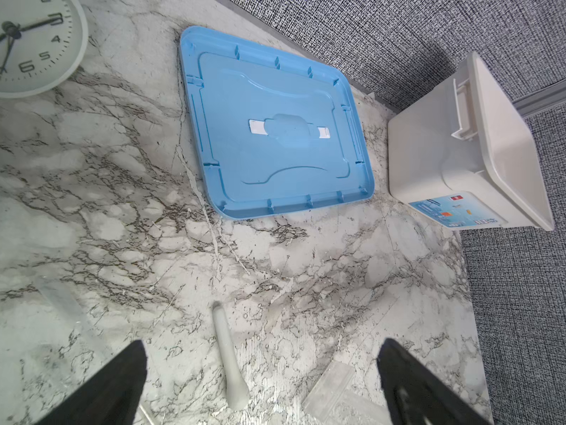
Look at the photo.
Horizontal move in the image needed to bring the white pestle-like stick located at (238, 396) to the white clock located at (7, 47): left.
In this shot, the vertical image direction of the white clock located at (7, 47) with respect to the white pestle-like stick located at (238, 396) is up.
